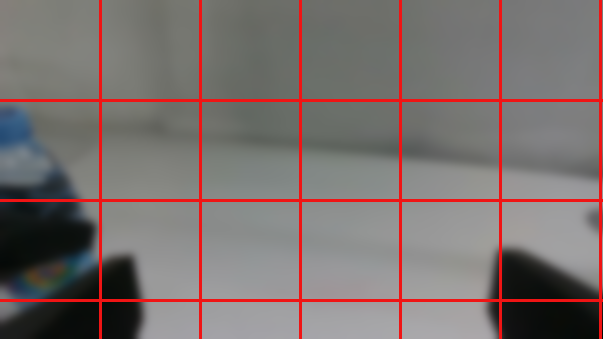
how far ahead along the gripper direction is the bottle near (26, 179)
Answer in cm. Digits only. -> 15.1
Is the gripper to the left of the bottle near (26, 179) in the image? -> nope
